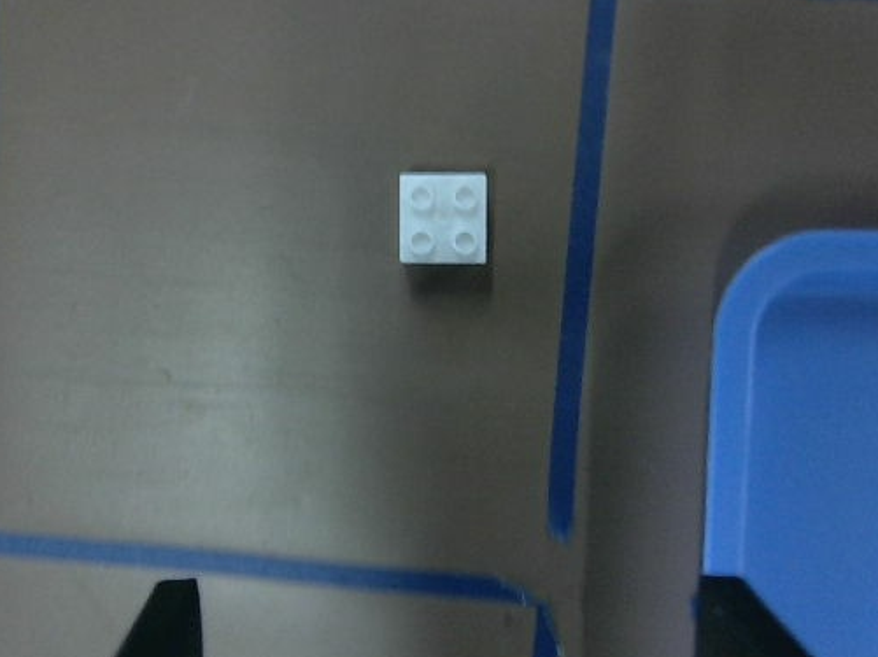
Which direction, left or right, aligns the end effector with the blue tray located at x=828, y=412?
Measured against the claw, the blue tray located at x=828, y=412 lies right.
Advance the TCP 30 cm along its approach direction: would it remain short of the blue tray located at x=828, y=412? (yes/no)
no
